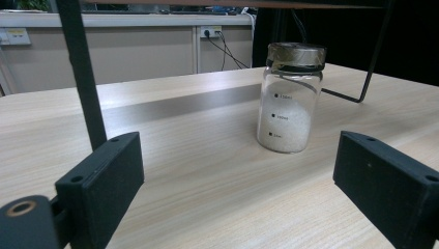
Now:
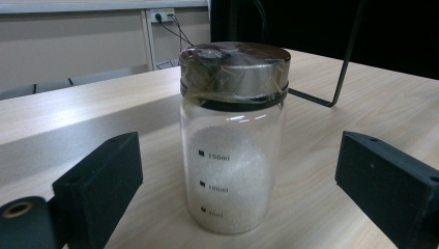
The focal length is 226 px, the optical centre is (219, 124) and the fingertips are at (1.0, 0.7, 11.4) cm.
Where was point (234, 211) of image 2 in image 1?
[289, 134]
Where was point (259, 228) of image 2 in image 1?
[301, 153]
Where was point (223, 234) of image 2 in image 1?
[279, 152]
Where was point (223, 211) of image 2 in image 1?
[282, 134]
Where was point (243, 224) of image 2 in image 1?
[292, 146]
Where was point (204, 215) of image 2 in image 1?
[270, 138]
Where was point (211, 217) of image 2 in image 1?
[274, 138]
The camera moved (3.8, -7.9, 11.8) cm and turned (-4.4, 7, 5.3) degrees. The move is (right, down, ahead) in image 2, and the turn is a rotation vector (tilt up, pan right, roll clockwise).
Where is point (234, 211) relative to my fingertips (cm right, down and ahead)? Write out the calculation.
Match in image 1: (289, 134)
Lens distortion: small
With the camera's turn undone = (289, 134) rotated by (4.4, -7, -5.3) degrees = (260, 112)
Shift in y = 112 - 211 = -99 px
Pixels from centre = 112 - 124 = -12 px
Depth = (focal length * move down - pixels from centre * move ahead) / shift = (226 * (-7.9) - (-12) * 11.8) / (-99) = (-1785.4 - (-141.6)) / (-99) = -1643.8 / (-99) = 16.6 cm
Right of the camera = (x - centre x) * depth / focal length = (234 - 219) * 16.6 / 226 = 1.1 cm
Down from the camera = (y - centre y) * depth / focal length = (211 - 124) * 16.6 / 226 = 6.4 cm
From the fingertips = (right, down, depth) - fingertips = (1.1, 6.4, 16.6) - (1.0, 0.7, 11.4) = (0.1, 5.7, 5.2) cm
If I closed now, would that point be between the fingertips? no
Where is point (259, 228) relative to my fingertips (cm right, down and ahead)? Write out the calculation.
Match in image 1: (301, 153)
Lens distortion: small
With the camera's turn undone = (301, 153) rotated by (4.4, -7, -5.3) degrees = (272, 129)
Shift in y = 129 - 228 = -99 px
Pixels from centre = 129 - 124 = 5 px
Depth = (focal length * move down - pixels from centre * move ahead) / shift = (226 * (-7.9) - 5 * 11.8) / (-99) = (-1785.4 - 59) / (-99) = -1844.4 / (-99) = 18.6 cm
Right of the camera = (x - centre x) * depth / focal length = (259 - 219) * 18.6 / 226 = 3.3 cm
Down from the camera = (y - centre y) * depth / focal length = (228 - 124) * 18.6 / 226 = 8.6 cm
From the fingertips = (right, down, depth) - fingertips = (3.3, 8.6, 18.6) - (1.0, 0.7, 11.4) = (2.3, 7.9, 7.2) cm
If I closed now, would that point be between the fingertips? no
